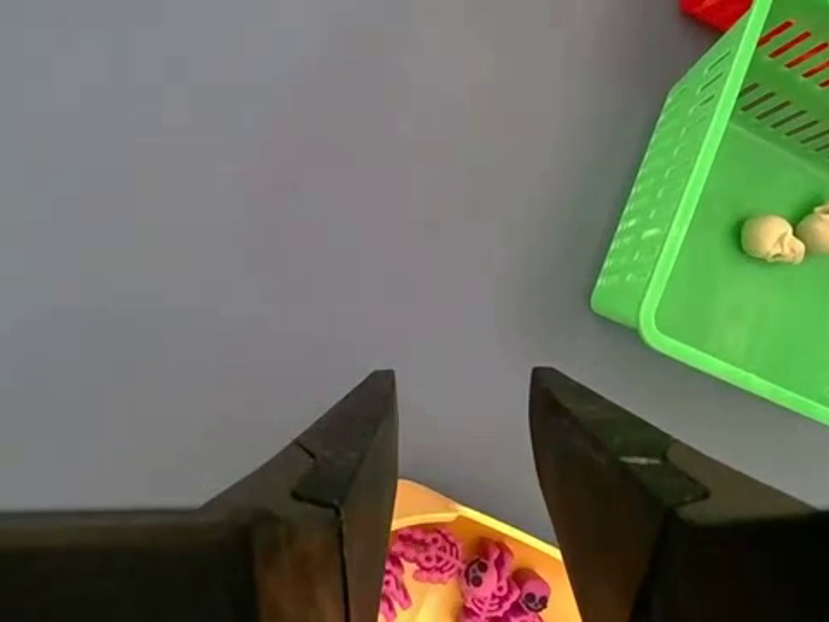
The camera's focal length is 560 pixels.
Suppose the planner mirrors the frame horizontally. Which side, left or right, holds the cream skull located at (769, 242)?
Left

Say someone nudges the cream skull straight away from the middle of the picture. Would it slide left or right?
Right

